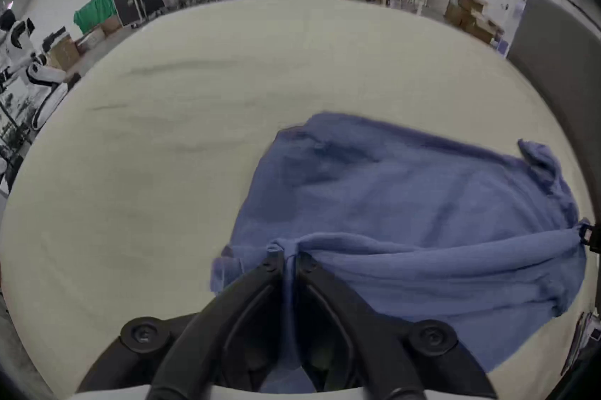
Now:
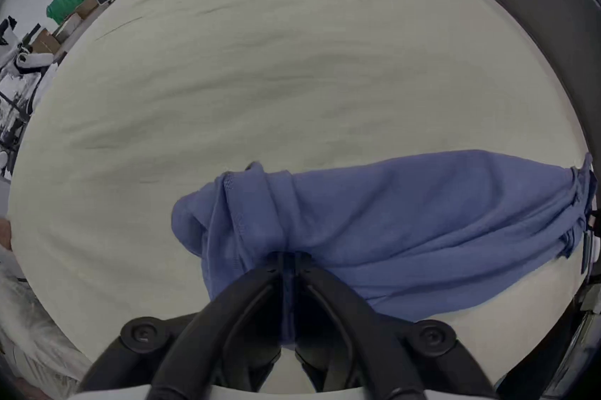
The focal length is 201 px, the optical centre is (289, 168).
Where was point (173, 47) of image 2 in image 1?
[132, 220]
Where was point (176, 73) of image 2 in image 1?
[137, 283]
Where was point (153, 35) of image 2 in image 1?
[117, 169]
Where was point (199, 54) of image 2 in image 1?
[161, 264]
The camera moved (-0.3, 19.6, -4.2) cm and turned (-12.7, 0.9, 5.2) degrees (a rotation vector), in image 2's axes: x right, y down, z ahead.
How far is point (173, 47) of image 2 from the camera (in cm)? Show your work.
Match in image 1: (132, 220)
Lens distortion: too large to triangulate
Depth ≈ 21.0 cm
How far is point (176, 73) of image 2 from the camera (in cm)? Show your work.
Match in image 1: (137, 283)
Lens distortion: too large to triangulate
Depth ≈ 19.1 cm
